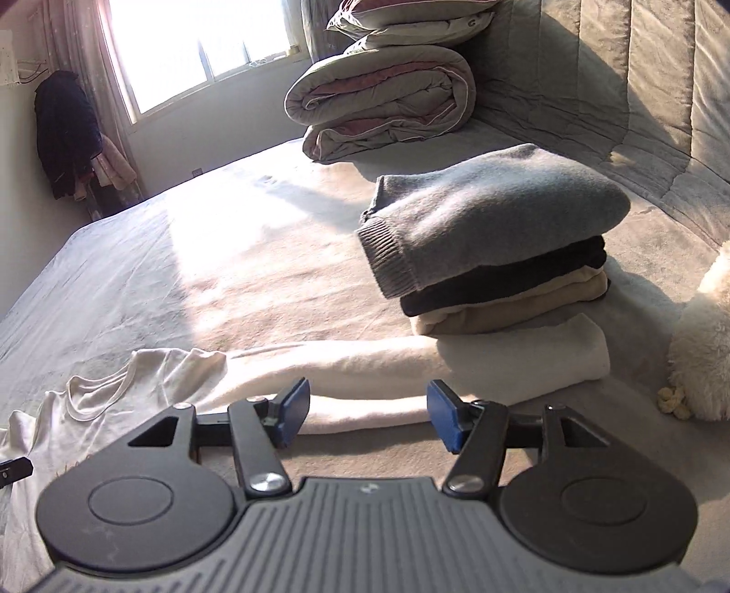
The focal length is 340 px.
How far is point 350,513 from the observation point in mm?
49

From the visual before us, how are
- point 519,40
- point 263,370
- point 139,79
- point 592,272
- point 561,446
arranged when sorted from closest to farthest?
point 561,446, point 592,272, point 263,370, point 519,40, point 139,79

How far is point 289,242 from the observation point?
19.76 inches

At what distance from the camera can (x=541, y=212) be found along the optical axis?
0.199 m

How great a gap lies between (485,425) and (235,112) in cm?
255.3

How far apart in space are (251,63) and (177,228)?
1914mm

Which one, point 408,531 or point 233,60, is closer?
point 408,531

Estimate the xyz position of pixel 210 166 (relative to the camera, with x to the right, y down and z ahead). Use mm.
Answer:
(-1155, -1008, 2182)

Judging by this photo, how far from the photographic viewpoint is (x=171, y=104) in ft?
6.089

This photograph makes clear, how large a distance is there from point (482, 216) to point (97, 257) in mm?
1139

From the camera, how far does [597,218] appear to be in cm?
20.0

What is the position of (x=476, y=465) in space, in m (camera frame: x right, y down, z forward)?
(0.023, 0.033, 0.062)

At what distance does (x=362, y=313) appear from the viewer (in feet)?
1.111

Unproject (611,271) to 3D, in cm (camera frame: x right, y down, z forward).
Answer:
(25.4, -3.3, 28.6)

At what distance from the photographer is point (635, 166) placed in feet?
1.171

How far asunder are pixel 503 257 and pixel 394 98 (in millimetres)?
748

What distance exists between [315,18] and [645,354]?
2.312 m

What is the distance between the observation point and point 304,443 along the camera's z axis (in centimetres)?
23.8

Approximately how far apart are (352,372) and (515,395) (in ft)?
0.415

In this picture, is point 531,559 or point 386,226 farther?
point 386,226

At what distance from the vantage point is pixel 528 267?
23.2 centimetres

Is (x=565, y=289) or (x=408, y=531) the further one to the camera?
(x=565, y=289)

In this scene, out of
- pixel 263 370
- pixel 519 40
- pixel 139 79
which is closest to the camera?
pixel 263 370
